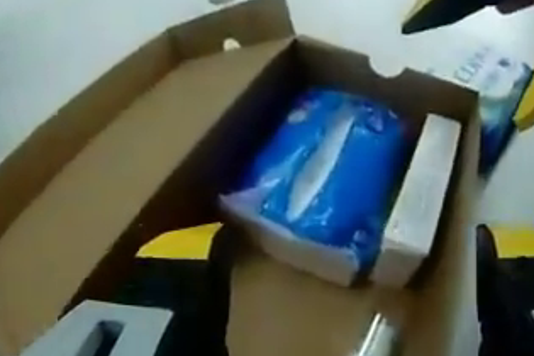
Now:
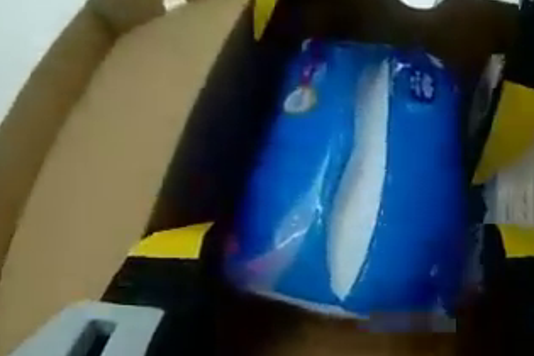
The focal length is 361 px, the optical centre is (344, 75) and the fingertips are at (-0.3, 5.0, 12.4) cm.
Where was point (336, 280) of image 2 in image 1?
[289, 216]
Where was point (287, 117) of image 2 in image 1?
[287, 125]
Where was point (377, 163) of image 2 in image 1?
[329, 160]
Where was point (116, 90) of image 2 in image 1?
[176, 92]
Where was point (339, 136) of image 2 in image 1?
[312, 141]
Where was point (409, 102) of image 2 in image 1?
[364, 131]
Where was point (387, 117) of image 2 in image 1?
[346, 137]
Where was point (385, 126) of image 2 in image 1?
[344, 141]
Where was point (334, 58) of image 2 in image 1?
[323, 99]
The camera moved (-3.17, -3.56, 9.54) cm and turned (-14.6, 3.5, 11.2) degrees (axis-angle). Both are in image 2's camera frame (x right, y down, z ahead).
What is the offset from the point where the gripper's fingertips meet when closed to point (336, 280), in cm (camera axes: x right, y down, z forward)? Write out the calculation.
In image 1: (289, 216)
Lens distortion: large, but it has little effect on this depth
Corrected for the turn = (289, 216) rotated by (14.6, -3.5, -11.2) degrees = (289, 128)
Shift in y = 128 − 280 = -152 px
Pixels from centre = 128 − 75 = 53 px
Depth = (focal length × move down − pixels from centre × move ahead) ÷ shift = (361 × (-3.56) − 53 × 9.54) ÷ (-152) = (-1285.16 − 505.62) ÷ (-152) = -1790.78 ÷ (-152) = 11.8 cm
Right of the camera ≈ -0.3 cm
Down from the camera ≈ 7.6 cm
Offset = (right, down, depth) − fingertips = (-0.3, 7.6, 11.8) − (-0.3, 5.0, 12.4) = (0.0, 2.6, -0.6) cm
Is that point where the fingertips would close? no
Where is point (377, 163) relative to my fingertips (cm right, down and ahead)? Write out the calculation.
In image 1: (329, 160)
Lens distortion: small
Corrected for the turn = (329, 160) rotated by (14.6, -3.5, -11.2) degrees = (315, 71)
Shift in y = 71 − 163 = -92 px
Pixels from centre = 71 − 75 = -4 px
Depth = (focal length × move down − pixels from centre × move ahead) ÷ shift = (361 × (-3.56) − (-4) × 9.54) ÷ (-92) = (-1285.16 − (-38.16)) ÷ (-92) = -1247 ÷ (-92) = 13.6 cm
Right of the camera = (x − centre x) × depth ÷ focal length = (377 − 344) × 13.6 ÷ 361 = 1.2 cm
Down from the camera = (y − centre y) × depth ÷ focal length = (163 − 75) × 13.6 ÷ 361 = 3.3 cm
Offset = (right, down, depth) − fingertips = (1.2, 3.3, 13.6) − (-0.3, 5.0, 12.4) = (1.5, -1.7, 1.2) cm
Is that point where the fingertips would close? maybe
